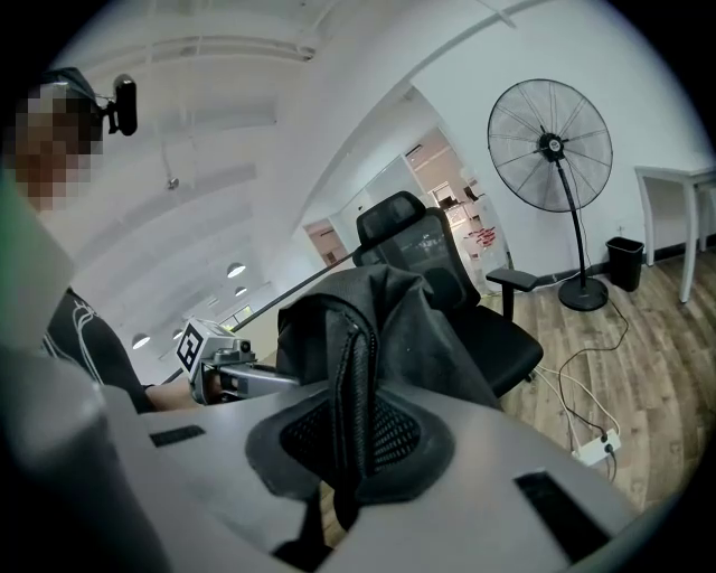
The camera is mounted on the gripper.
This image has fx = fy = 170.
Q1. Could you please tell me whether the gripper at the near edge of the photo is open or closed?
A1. I can't tell for certain, because its jaws aren't clearly visible in this view.

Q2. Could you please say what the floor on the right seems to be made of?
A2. Wood or wood-look planks

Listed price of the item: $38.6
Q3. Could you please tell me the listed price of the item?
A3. $38.6

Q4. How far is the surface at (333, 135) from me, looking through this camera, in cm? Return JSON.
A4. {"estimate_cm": 151.9}

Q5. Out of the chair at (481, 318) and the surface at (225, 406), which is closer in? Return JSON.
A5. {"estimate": "surface at (225, 406)"}

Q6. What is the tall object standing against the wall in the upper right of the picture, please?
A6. It is a black pedestal fan.

